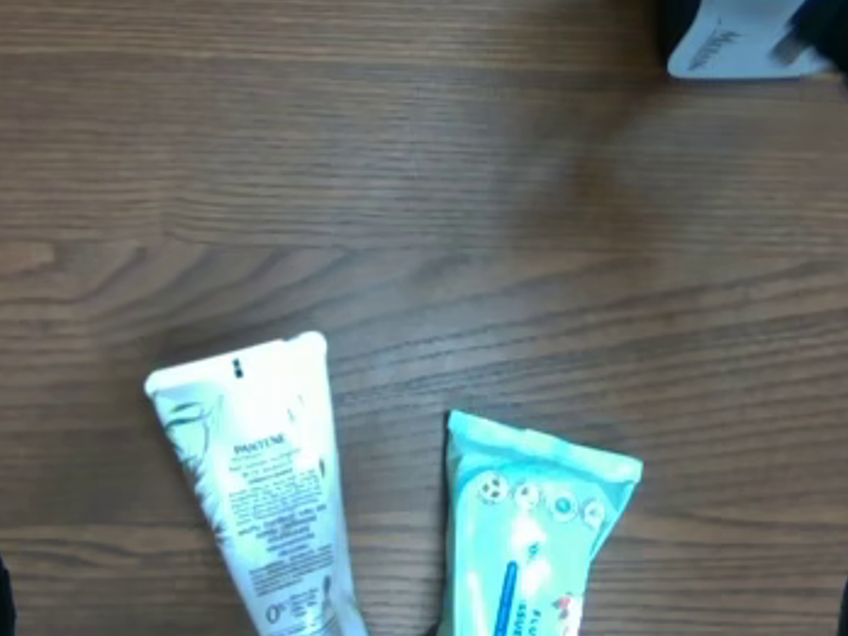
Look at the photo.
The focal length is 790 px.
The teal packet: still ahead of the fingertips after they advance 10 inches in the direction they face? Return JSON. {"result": false}
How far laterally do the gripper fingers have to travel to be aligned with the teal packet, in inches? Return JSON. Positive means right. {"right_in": 2.3}
